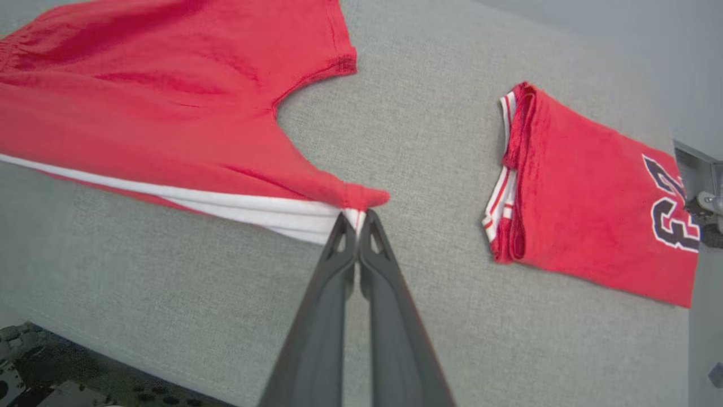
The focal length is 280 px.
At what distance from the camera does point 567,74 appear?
31.7 centimeters
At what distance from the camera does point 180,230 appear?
22.5 centimeters
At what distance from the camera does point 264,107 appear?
24.2 centimeters
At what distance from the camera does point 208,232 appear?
22.5 centimeters
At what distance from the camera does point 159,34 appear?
25.6 centimeters
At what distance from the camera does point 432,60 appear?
29.7 centimeters
